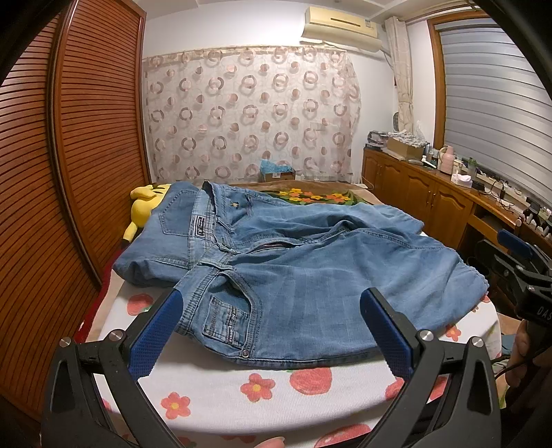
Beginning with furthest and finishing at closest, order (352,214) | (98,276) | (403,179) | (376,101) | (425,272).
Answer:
(376,101), (403,179), (98,276), (352,214), (425,272)

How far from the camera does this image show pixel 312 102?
179.8 centimetres

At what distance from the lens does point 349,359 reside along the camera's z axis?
0.199 metres

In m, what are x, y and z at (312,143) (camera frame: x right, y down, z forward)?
(0.431, -0.898, 1.994)

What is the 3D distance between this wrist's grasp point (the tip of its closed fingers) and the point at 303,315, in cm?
14.9

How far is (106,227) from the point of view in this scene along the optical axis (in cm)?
72.7

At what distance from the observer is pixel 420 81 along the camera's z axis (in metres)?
1.302

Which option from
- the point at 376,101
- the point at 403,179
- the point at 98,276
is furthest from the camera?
the point at 376,101

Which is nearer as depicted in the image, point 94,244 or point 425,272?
point 425,272

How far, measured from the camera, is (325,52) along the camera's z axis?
1.529 metres

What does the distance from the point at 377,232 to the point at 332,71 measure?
2.096 m

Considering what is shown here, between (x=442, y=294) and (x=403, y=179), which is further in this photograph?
(x=403, y=179)

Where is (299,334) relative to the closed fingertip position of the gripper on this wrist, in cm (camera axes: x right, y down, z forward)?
(3.5, 8.7, 10.3)

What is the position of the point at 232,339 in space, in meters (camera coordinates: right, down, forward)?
(-0.042, 0.117, 0.211)

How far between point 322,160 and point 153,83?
1.958 metres

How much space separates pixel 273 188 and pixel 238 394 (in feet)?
4.362

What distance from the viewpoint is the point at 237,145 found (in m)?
1.949

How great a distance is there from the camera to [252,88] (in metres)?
1.701

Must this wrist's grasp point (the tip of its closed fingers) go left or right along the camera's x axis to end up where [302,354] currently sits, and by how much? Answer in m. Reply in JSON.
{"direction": "right", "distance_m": 0.036}

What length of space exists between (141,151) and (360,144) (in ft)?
6.720

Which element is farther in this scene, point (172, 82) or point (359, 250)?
point (172, 82)

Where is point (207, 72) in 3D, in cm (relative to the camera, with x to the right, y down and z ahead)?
(-59.8, -153.9, 156.8)

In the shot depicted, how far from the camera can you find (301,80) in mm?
1686

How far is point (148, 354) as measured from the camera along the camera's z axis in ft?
0.216

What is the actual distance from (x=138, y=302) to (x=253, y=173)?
1948 mm

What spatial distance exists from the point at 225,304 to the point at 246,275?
2.06 inches

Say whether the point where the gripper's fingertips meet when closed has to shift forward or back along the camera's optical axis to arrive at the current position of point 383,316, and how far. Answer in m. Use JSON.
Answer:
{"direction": "back", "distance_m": 0.052}
